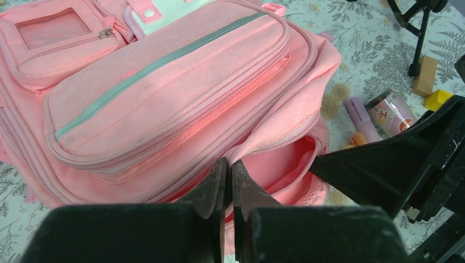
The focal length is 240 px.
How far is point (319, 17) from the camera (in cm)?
43.3
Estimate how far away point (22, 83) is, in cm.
21.9
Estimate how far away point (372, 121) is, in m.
0.36
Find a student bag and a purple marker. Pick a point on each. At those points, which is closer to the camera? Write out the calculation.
Student bag: pixel (164, 82), depth: about 16.5 cm
Purple marker: pixel (359, 116), depth: about 36.1 cm
Compare the depths: 16.5 < 36.1
Closer to the camera: student bag
